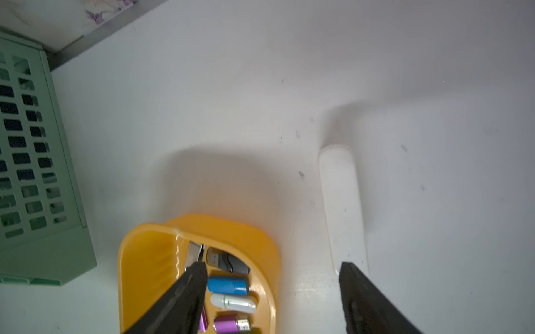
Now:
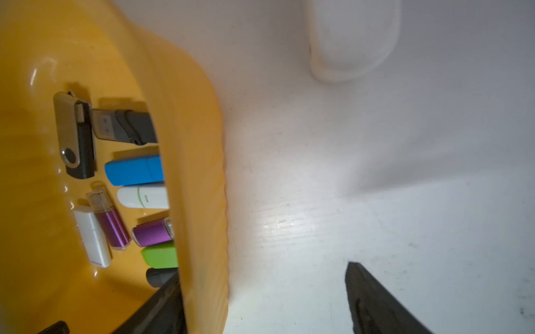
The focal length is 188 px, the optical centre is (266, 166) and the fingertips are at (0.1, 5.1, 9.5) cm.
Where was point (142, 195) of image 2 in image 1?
[226, 300]
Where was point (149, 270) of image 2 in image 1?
out of view
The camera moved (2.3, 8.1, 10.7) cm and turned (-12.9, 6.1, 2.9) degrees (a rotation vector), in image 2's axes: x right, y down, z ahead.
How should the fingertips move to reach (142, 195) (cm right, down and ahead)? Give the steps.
Same point in image 1: (226, 300)
Lens distortion: small
With the camera's turn undone = (226, 300) rotated by (12.9, -6.1, -2.9) degrees = (216, 249)
Disparity in x = 216 - 142 = 74 px
Pixels from centre = 216 - 266 = -50 px
Depth = (focal length · move right - pixels from centre · move ahead) / disparity = (188 · 2.3 - (-50) · 10.7) / 74 = (432.4 - (-535)) / 74 = 967.4 / 74 = 13.1 cm
Right of the camera = (x - centre x) · depth / focal length = (142 - 266) · 13.1 / 188 = -8.6 cm
Down from the camera = (y - centre y) · depth / focal length = (195 - 166) · 13.1 / 188 = 2.0 cm
From the fingertips = (right, down, depth) - fingertips = (-8.6, 2.0, 13.1) - (0.1, 5.1, 9.5) = (-8.7, -3.1, 3.6) cm
Between the fingers? no
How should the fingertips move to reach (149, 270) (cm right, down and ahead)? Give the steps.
Same point in image 1: out of view, so can't triangulate
Estimated depth ≈ 16.1 cm
Right of the camera ≈ -10.1 cm
Down from the camera ≈ 8.4 cm
From the fingertips = (right, down, depth) - fingertips = (-10.1, 8.4, 16.1) - (0.1, 5.1, 9.5) = (-10.2, 3.3, 6.6) cm
Between the fingers? no
